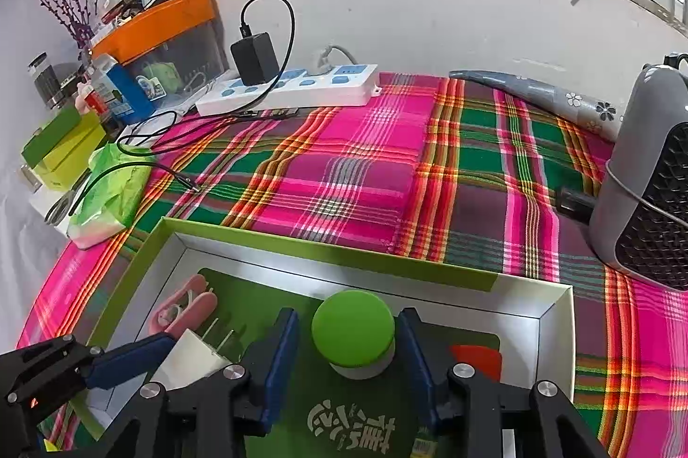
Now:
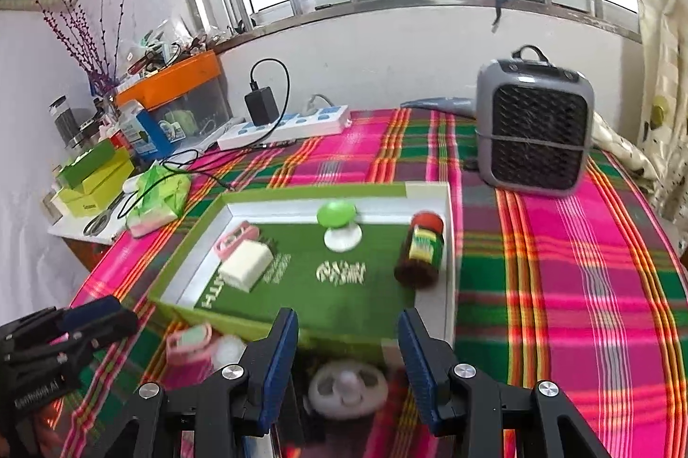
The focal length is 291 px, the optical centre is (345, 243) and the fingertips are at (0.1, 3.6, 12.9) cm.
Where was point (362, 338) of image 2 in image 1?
out of view
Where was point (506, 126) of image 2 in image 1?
[669, 191]
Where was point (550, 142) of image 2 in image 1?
out of view
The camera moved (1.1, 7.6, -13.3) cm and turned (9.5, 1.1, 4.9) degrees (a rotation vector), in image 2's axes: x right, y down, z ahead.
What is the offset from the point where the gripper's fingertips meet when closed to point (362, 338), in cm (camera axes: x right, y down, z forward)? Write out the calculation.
In image 1: out of view, so can't triangulate
Depth by eye ≈ 15.1 cm
Right of the camera ≈ 0.9 cm
Down from the camera ≈ 5.1 cm
Offset = (right, down, depth) - fingertips = (0.9, 5.1, 15.1) - (0.1, 3.6, 12.9) = (0.8, 1.5, 2.2) cm
Between the fingers? no
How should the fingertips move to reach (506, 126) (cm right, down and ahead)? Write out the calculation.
In image 1: (669, 191)
Lens distortion: too large to triangulate
Depth by eye ≈ 21.1 cm
Right of the camera ≈ 14.1 cm
Down from the camera ≈ -10.3 cm
Offset = (right, down, depth) - fingertips = (14.1, -10.3, 21.1) - (0.1, 3.6, 12.9) = (14.0, -13.9, 8.2) cm
Between the fingers? no
